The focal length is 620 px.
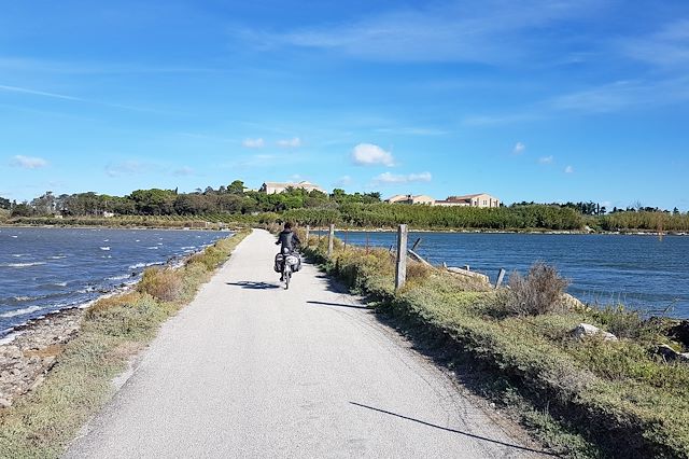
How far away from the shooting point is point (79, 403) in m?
6.55

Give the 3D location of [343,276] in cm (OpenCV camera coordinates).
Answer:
(-2, 152, 2012)

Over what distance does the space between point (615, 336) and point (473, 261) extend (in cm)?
4158

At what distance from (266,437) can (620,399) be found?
333cm

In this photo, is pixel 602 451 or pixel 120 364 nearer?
pixel 602 451

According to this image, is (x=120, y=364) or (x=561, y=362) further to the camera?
(x=120, y=364)

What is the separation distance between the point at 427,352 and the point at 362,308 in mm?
4861

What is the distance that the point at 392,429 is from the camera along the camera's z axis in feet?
19.6

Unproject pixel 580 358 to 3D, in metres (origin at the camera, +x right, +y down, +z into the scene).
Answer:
(2.85, 1.55, 7.48)

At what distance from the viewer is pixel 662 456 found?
15.6 feet

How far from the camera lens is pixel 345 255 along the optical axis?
22797 millimetres

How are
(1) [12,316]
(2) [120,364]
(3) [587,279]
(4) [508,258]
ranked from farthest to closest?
(4) [508,258] → (3) [587,279] → (1) [12,316] → (2) [120,364]

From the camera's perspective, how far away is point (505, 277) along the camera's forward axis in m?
32.6

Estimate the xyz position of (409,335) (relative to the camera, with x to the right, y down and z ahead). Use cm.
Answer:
(114, 185, 1086)

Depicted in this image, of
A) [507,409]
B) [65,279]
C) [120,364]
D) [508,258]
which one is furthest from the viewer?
[508,258]

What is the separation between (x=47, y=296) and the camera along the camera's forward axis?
2403 centimetres

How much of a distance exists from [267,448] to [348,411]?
1.32m

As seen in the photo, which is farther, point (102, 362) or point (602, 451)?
point (102, 362)

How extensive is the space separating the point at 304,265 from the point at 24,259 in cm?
2804

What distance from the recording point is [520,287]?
11.3 metres

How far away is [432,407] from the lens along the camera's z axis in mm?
6730

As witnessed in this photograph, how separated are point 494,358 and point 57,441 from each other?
4984 millimetres

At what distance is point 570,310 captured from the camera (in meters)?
11.8
